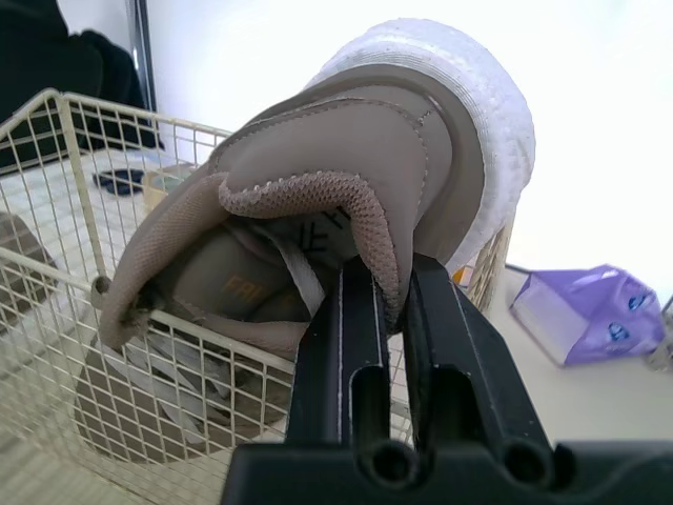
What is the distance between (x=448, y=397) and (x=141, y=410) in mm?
152

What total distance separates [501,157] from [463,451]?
91 millimetres

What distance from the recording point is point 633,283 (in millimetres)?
477

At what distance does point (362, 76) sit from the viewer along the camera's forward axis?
11.5cm

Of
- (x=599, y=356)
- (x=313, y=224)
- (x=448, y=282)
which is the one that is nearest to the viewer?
(x=448, y=282)

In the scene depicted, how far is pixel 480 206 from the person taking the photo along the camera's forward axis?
0.122m

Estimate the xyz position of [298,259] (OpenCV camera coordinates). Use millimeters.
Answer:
(-11, 2, 107)

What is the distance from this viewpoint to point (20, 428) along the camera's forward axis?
0.279m

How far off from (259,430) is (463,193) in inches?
4.29

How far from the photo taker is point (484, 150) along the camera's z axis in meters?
0.117

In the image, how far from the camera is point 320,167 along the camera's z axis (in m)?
0.075

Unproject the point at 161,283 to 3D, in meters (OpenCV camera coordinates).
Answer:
(-0.047, 0.008, 0.107)

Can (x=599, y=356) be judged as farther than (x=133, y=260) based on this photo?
Yes

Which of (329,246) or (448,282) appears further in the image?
(329,246)

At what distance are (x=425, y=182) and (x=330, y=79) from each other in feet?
0.144

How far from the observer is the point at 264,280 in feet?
0.371

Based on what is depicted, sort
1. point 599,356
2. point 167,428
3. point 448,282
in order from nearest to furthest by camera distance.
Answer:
point 448,282 < point 167,428 < point 599,356

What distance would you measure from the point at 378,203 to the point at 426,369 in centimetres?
2.9

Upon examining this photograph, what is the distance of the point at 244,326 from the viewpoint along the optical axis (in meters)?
0.113

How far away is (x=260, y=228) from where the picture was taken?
0.106 meters

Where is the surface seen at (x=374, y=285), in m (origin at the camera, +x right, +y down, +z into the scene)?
(0.007, 0.006, 0.077)
